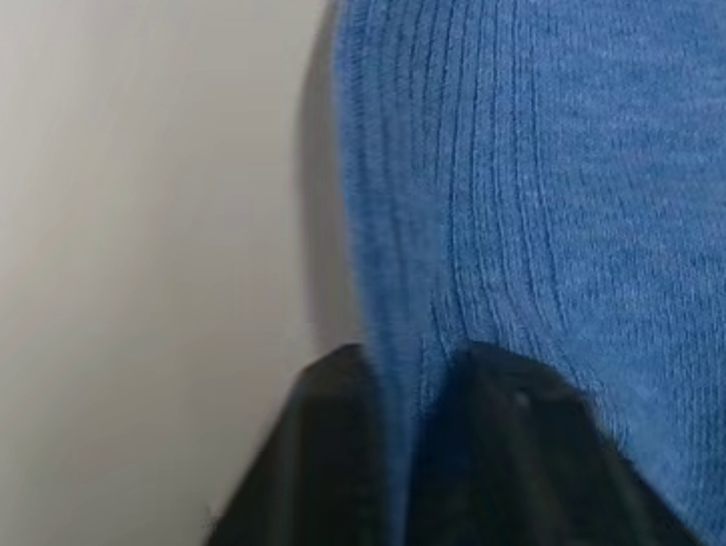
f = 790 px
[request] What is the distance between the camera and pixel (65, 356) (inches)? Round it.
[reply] ~4 in
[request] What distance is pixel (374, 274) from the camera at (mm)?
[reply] ~98 mm
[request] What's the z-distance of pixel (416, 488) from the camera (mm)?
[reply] ~84 mm
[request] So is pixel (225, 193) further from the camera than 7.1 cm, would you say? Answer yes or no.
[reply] yes
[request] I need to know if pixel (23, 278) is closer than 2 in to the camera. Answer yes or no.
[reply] no
